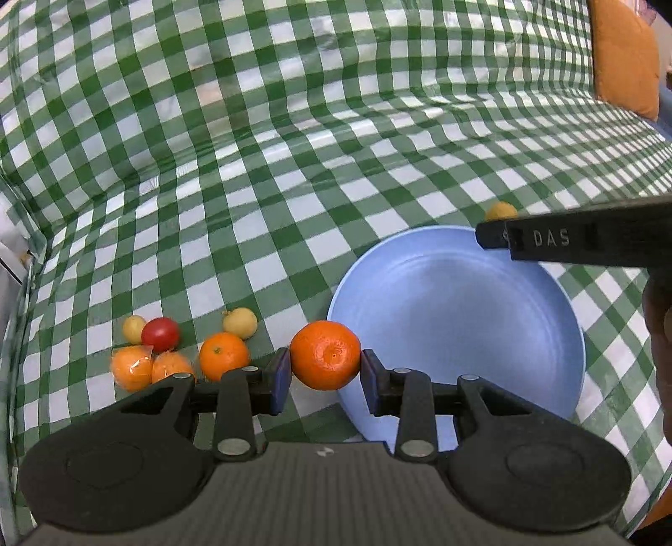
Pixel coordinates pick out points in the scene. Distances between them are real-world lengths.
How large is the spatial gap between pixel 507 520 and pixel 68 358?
357 mm

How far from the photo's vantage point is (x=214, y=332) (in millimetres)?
249

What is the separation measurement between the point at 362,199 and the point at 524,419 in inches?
11.14

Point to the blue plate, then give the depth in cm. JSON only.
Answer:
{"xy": [462, 319], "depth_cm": 22.8}

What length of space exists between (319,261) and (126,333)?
185 millimetres

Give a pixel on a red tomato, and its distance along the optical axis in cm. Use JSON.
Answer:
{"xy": [161, 334], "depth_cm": 22.4}

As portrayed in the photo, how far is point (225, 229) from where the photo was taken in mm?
311

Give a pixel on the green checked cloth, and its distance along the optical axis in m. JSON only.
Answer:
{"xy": [294, 168], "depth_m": 0.361}

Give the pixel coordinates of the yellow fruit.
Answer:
(500, 210)

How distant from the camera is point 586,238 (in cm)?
7.6

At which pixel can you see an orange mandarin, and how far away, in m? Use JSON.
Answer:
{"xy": [326, 355], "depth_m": 0.134}

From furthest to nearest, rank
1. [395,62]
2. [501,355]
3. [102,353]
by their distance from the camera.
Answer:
[395,62] → [102,353] → [501,355]

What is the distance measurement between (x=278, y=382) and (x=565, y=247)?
114mm

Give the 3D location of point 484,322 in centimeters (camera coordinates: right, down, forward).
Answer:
(12.5, 3.3, 22.4)

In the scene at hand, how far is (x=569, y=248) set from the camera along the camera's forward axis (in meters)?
0.084

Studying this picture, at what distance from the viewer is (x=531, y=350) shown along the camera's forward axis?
20.2 centimetres

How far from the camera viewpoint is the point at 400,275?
25.2 cm

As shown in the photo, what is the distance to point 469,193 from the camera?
313 mm

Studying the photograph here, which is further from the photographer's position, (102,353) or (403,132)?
(403,132)

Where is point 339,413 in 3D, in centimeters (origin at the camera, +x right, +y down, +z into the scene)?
(0.8, 9.1, 20.0)

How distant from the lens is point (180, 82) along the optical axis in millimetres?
329

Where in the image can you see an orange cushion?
(626,55)

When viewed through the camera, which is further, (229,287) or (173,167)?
(173,167)
